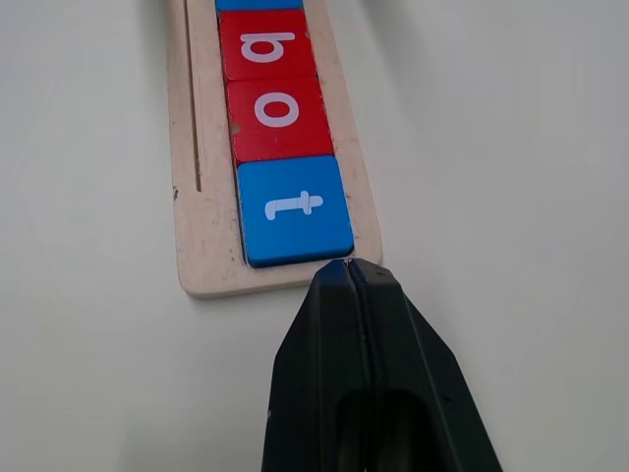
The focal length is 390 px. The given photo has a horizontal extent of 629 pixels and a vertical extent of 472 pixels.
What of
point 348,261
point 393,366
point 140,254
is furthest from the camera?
point 140,254

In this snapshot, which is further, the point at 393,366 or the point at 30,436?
the point at 30,436

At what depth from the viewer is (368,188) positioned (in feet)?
0.433

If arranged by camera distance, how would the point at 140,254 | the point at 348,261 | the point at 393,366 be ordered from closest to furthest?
the point at 393,366 → the point at 348,261 → the point at 140,254

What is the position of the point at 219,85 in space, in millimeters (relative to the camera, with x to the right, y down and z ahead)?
(-32, -54, 137)

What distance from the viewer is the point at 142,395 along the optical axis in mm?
111

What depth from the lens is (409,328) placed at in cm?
6.7

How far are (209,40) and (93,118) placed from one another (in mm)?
50

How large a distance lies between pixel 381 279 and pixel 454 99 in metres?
0.110

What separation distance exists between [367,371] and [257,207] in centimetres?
7.1

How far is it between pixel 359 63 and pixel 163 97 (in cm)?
7.8

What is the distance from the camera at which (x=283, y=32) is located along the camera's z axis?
14.3 cm

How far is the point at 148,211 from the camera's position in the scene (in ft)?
0.422

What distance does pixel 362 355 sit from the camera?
63 millimetres

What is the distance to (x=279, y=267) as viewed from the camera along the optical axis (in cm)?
12.0

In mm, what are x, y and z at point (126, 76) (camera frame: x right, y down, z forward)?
(-69, -60, 143)

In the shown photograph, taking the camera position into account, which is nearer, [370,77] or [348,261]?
[348,261]

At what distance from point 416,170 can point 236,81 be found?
0.072 metres

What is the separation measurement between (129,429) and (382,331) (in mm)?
86

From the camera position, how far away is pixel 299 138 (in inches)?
5.12

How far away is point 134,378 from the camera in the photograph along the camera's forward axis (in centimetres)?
11.3

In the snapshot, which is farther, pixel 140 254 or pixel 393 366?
pixel 140 254

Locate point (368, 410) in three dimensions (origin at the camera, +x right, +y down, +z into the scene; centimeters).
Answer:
(0.9, 2.7, 6.0)
